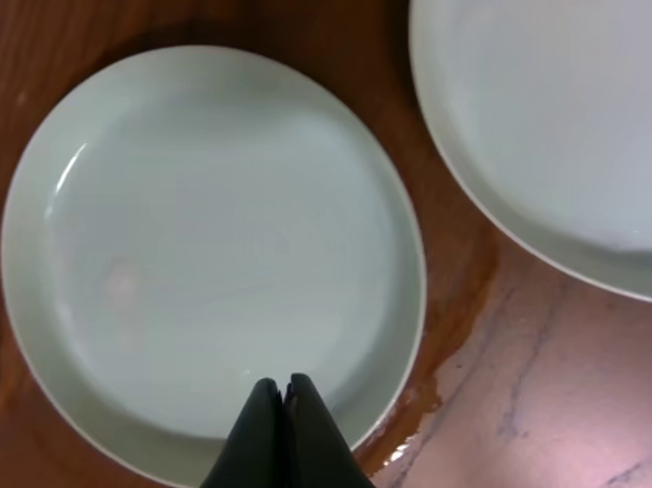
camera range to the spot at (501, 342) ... 19 cm.
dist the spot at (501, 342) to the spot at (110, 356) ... 17 cm.
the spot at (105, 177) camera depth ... 21 cm.
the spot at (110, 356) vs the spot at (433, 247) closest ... The spot at (433, 247).
